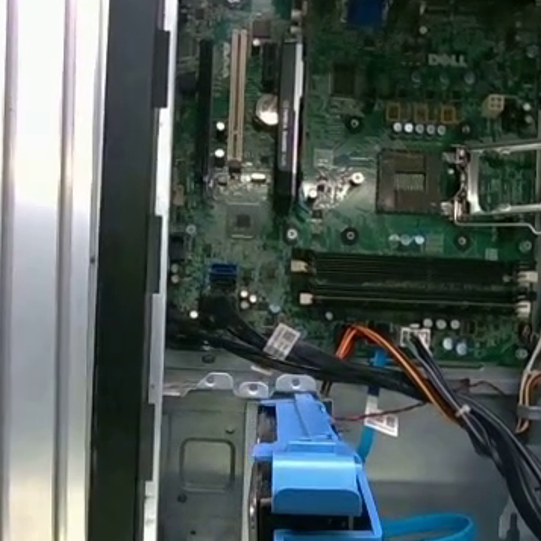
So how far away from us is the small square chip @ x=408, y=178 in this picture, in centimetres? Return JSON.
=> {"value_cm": 39.8}
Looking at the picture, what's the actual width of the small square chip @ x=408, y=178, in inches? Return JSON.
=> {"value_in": 1.7}
